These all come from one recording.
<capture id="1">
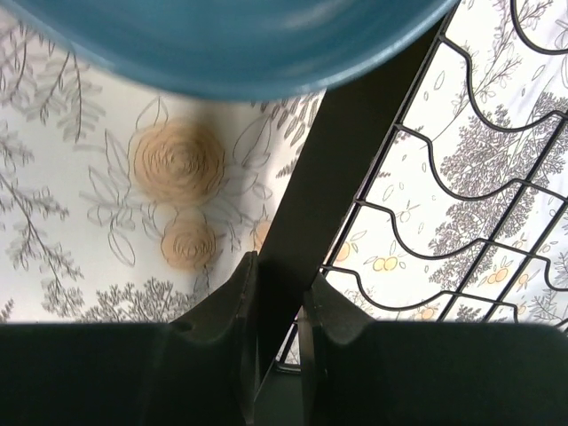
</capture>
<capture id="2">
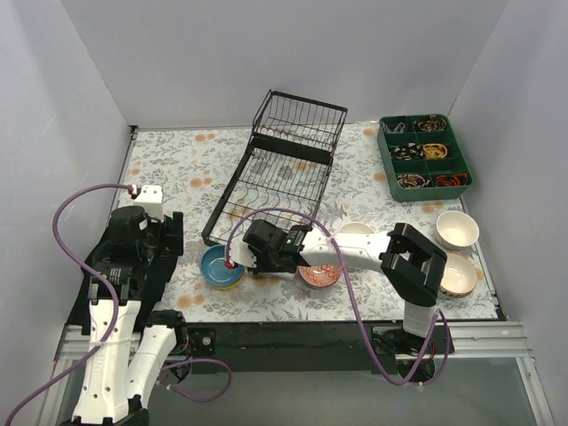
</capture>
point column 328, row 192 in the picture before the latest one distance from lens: 103 mm
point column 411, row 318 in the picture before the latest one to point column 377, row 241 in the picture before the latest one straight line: 75 mm
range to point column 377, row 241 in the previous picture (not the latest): 201 mm
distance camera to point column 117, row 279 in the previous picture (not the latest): 168 mm
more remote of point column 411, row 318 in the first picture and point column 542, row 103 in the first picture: Point column 411, row 318 in the first picture
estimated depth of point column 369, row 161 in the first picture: 97 mm
